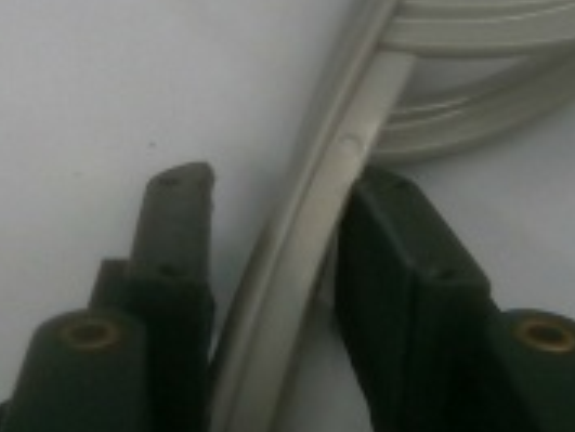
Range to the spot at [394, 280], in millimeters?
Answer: ~75 millimeters
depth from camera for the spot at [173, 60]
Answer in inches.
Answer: ~4.8 inches
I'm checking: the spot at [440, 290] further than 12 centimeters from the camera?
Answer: No
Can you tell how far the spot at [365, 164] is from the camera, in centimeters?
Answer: ~8.8 centimeters
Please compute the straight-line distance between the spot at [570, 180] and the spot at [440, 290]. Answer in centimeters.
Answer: ~6.3 centimeters
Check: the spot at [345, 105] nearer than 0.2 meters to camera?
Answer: Yes
